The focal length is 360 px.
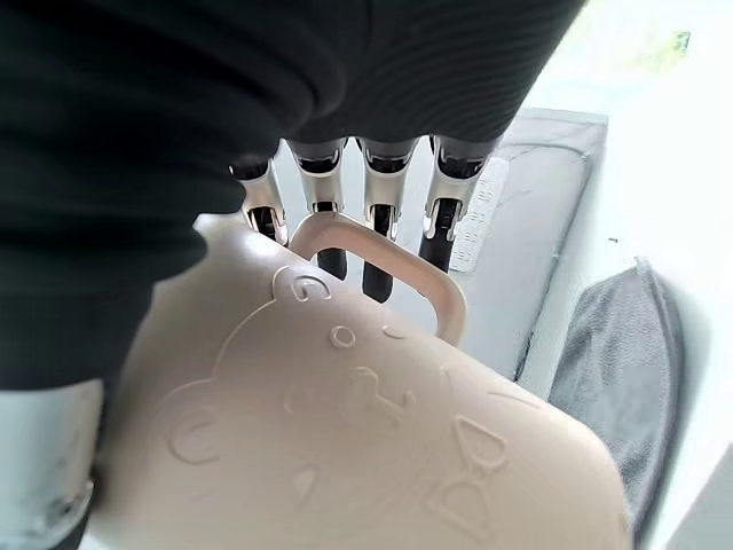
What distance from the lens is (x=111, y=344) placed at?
2.16 inches

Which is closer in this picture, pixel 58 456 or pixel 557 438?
pixel 58 456

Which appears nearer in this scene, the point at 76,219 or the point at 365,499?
the point at 76,219

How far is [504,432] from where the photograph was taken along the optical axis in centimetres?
8.4

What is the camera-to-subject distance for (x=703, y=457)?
180mm

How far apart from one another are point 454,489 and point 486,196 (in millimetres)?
641

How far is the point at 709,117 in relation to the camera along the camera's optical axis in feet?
0.82

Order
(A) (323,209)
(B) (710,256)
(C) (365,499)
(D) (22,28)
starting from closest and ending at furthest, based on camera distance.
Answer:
(D) (22,28)
(C) (365,499)
(A) (323,209)
(B) (710,256)

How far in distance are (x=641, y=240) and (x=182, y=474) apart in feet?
1.23

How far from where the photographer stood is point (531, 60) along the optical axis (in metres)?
0.06

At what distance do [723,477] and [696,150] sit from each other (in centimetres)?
22.1

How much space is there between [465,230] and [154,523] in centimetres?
66.3

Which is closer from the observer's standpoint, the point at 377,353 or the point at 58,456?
the point at 58,456

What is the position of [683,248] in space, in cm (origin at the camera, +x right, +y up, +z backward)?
(22.4, 3.1, -24.1)

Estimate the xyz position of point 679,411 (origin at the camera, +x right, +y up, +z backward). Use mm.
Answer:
(183, -65, -199)

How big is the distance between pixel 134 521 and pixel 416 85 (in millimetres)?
93

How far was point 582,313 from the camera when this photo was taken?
37.9cm

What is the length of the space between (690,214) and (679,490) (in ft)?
0.58

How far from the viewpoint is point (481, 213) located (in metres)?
0.65

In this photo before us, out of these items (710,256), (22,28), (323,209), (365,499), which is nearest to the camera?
(22,28)

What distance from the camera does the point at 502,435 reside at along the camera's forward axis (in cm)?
8.3

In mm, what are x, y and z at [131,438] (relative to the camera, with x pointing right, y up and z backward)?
(-40, -27, -66)

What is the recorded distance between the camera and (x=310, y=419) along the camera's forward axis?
0.07m
